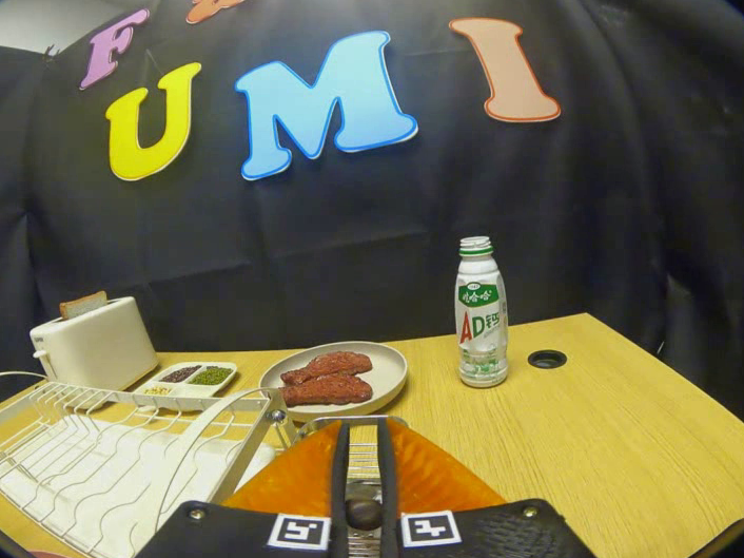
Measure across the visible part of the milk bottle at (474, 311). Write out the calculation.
Physical size ≈ 5.6 cm
Opposite edges: (454, 313), (507, 310)
Apparent size = sqrt((507 - 454)^2 + (313 - 310)^2) = 53 px
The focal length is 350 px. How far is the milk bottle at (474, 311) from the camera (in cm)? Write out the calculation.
Distance from the camera = focal length * physical size / apparent size = 350 * 5.6 / 53 = 37.0 cm
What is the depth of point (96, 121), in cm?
59.2
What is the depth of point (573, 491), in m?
0.173
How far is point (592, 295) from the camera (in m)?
0.543
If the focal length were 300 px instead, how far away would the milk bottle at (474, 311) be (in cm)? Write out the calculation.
Distance from the camera = focal length * physical size / apparent size = 300 * 5.6 / 53 = 31.7 cm
